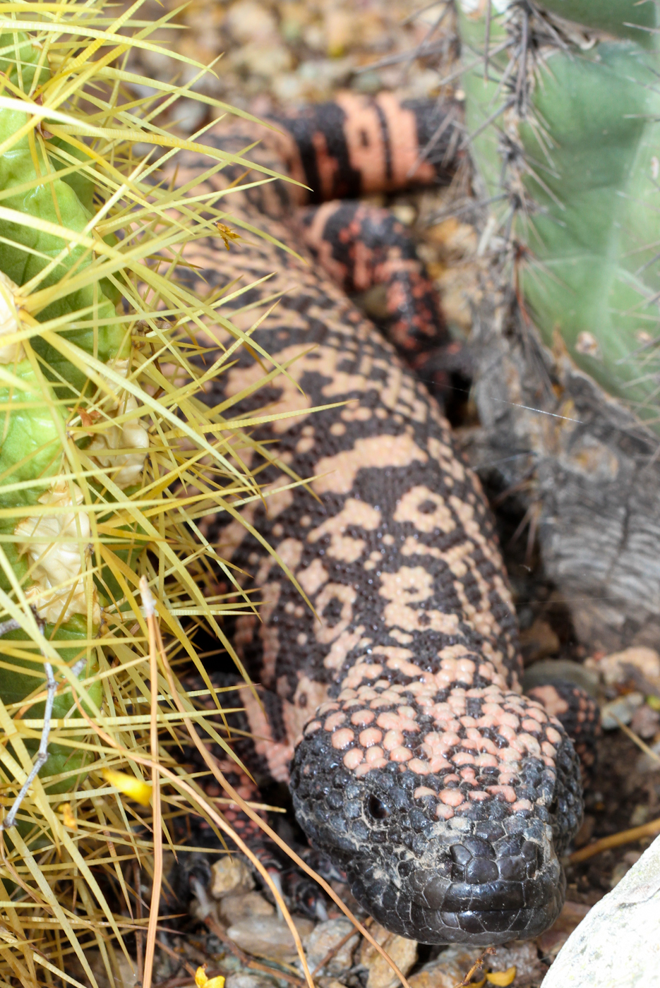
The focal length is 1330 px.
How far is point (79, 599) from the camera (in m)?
0.213
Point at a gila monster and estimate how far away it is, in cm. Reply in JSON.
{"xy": [380, 550], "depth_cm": 29.8}
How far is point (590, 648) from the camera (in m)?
0.339
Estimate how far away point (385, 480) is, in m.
0.308
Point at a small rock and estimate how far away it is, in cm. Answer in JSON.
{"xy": [269, 936], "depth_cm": 26.6}
